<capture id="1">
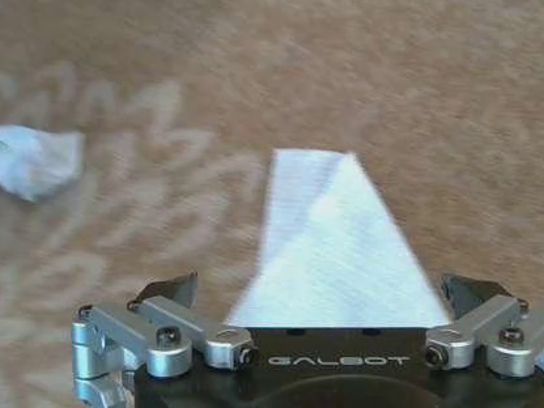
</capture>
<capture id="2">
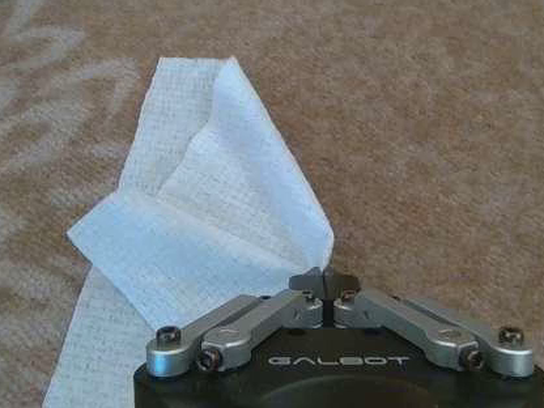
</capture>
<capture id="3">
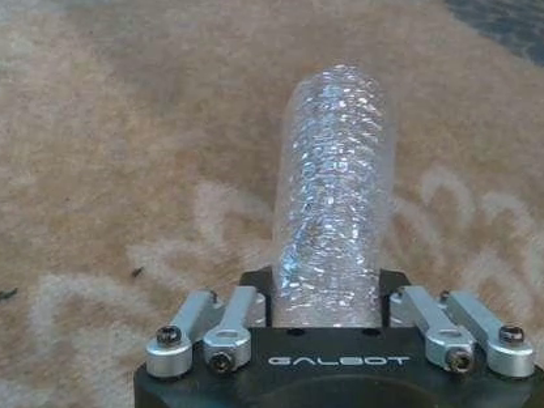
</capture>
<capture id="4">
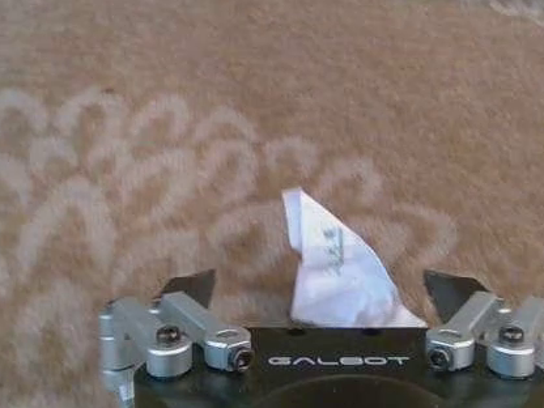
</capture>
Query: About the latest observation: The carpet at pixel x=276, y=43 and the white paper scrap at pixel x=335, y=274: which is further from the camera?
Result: The carpet.
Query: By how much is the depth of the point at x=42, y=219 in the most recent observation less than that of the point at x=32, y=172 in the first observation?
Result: 6.5cm.
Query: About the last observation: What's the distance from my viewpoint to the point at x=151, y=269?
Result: 24.3cm.
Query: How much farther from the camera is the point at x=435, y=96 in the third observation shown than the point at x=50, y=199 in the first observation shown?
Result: 8.3cm.
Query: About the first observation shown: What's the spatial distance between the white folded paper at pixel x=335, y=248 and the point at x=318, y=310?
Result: 3.5cm.
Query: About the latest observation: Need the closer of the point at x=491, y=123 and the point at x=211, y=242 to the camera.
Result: The point at x=211, y=242.
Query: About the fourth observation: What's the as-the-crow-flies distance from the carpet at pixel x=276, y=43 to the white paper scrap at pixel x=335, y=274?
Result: 24.5cm.
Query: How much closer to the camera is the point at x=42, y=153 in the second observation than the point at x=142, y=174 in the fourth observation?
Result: 3.9cm.
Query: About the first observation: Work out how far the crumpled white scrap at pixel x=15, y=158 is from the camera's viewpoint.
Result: 31.8cm.
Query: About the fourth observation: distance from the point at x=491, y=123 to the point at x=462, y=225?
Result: 12.0cm.
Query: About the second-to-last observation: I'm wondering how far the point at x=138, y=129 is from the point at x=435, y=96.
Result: 24.2cm.
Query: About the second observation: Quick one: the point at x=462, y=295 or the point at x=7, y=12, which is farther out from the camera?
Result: The point at x=7, y=12.
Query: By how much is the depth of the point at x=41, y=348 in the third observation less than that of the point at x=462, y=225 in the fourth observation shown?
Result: 8.5cm.
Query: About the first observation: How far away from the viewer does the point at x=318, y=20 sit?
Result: 36.1cm.
